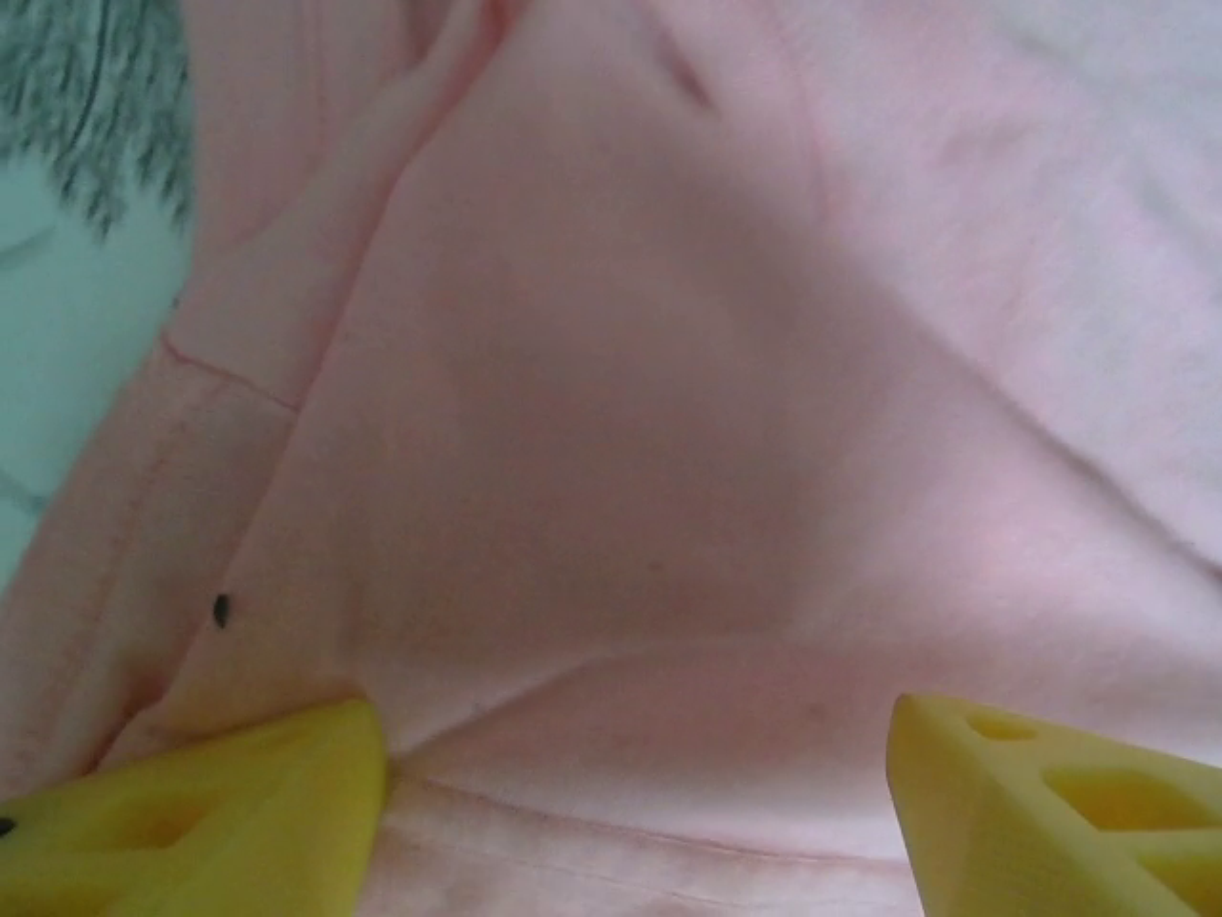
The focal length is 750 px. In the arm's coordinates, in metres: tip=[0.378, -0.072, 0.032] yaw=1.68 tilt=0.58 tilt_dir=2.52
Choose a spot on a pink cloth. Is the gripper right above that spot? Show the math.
Pink cloth: pixel (631, 476)
Where the gripper would land: (594, 699)
Error right in the picture ~ 0.005 m
Error up in the picture ~ 0.032 m
Picture right, in the arm's axes = (cos(yaw), sin(yaw)) = (cos(1.68), sin(1.68)) = (-0.109, 0.994)
Picture up, in the arm's axes = (-sin(yaw), cos(yaw)) = (-0.994, -0.109)
Move = error right * picture right + error up * picture up = 0.005 * (-0.109, 0.994) + 0.032 * (-0.994, -0.109) = (-0.032, 0.001) m
Goal = tip + move = (0.378, -0.072) + (-0.032, 0.001) = (0.346, -0.071) m
Distance to move = sqrt((-0.032)**2 + 0.001**2) = 0.032 m
Lined up (within 0.02 m)? 0.032 >= 0.02, so no
